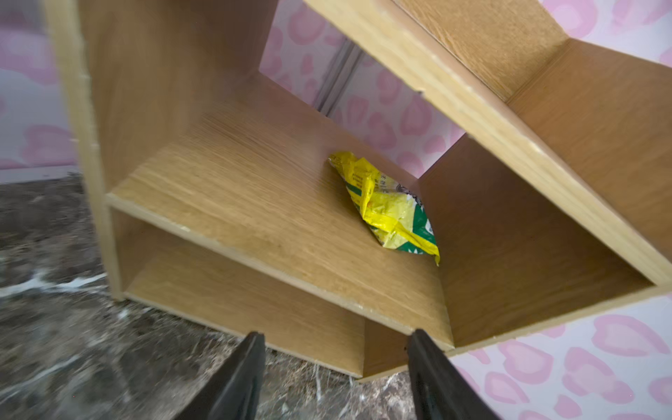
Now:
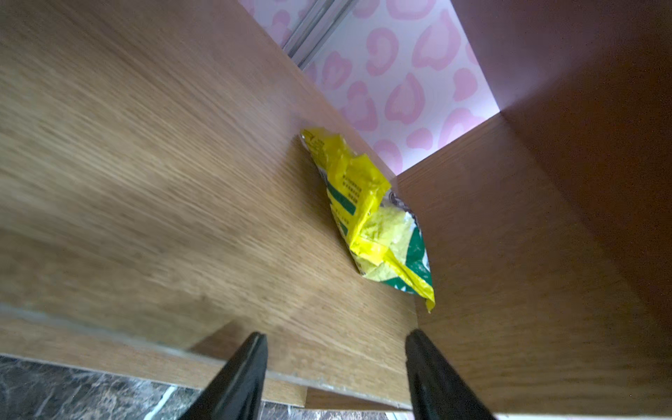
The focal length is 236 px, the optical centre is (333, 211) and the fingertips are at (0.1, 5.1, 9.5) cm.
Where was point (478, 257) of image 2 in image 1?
[482, 224]
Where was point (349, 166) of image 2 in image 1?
[355, 167]
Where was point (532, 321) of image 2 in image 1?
[524, 259]
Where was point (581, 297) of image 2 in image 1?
[558, 232]
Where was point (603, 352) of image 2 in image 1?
[575, 265]
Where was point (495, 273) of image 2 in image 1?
[495, 232]
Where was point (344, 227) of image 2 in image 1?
[358, 206]
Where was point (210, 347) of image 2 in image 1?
[285, 268]
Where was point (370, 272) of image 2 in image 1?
[387, 242]
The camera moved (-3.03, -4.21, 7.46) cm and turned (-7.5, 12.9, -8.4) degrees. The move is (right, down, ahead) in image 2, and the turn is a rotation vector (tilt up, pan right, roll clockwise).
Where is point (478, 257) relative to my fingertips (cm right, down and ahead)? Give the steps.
In image 1: (482, 224)
Lens distortion: small
Without the rotation = (482, 224) rotated by (7.5, -12.9, 8.4) degrees = (415, 209)
Disparity in x = 415 - 478 = -63 px
Pixels from centre = 415 - 333 = 82 px
Depth = (focal length · move right - pixels from centre · move ahead) / disparity = (236 · (-3.03) - 82 · 7.46) / (-63) = (-715.08 - 611.72) / (-63) = -1326.8 / (-63) = 21.1 cm
Right of the camera ≈ 13.0 cm
Down from the camera ≈ 3.9 cm
From the fingertips = (right, down, depth) - fingertips = (13.0, 3.9, 21.1) - (0.1, 5.1, 9.5) = (12.9, -1.2, 11.6) cm
Between the fingers? no
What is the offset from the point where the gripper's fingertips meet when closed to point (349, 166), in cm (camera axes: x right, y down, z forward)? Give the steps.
In image 1: (355, 167)
Lens distortion: small
Without the rotation = (355, 167) rotated by (7.5, -12.9, 8.4) degrees = (310, 134)
Disparity in x = 310 - 349 = -39 px
Pixels from centre = 310 - 333 = -23 px
Depth = (focal length · move right - pixels from centre · move ahead) / disparity = (236 · (-3.03) - (-23) · 7.46) / (-39) = (-715.08 - (-171.58)) / (-39) = -543.5 / (-39) = 13.9 cm
Right of the camera ≈ 1.0 cm
Down from the camera ≈ -2.4 cm
From the fingertips = (right, down, depth) - fingertips = (1.0, -2.4, 13.9) - (0.1, 5.1, 9.5) = (0.9, -7.5, 4.4) cm
Between the fingers? no
